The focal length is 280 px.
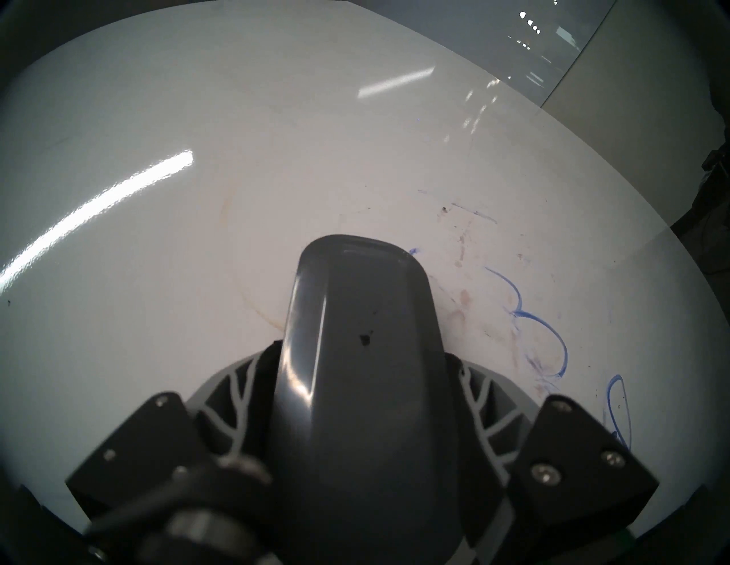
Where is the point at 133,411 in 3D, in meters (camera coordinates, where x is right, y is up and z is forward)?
(-0.083, -0.047, 0.085)

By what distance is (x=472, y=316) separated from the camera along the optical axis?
160mm

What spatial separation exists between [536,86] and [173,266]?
201.9 cm

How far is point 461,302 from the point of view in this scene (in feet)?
0.534

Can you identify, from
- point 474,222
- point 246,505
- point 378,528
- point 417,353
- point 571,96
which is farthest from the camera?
point 571,96

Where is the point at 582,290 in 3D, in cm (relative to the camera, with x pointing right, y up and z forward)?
(18.6, -0.8, 21.6)

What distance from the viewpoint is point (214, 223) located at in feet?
0.449

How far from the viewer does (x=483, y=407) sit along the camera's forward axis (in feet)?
0.256

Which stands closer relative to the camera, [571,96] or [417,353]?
[417,353]

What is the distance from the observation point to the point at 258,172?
0.544 feet

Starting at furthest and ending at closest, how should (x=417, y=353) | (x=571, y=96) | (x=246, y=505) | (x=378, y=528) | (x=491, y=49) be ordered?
(x=491, y=49), (x=571, y=96), (x=417, y=353), (x=378, y=528), (x=246, y=505)

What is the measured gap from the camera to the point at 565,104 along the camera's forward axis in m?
1.352

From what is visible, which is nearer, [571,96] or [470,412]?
[470,412]

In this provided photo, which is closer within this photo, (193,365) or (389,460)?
(389,460)

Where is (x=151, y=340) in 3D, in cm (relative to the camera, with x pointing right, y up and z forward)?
(-8.4, -2.4, 10.0)

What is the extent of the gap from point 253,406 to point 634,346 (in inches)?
11.88

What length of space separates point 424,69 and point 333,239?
43.1 centimetres

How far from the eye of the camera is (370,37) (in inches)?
16.41

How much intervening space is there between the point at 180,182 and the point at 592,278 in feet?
1.083

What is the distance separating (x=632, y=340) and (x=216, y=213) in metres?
0.338

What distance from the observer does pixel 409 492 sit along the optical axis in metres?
0.070

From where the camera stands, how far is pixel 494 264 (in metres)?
0.192

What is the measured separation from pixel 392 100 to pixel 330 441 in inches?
12.79
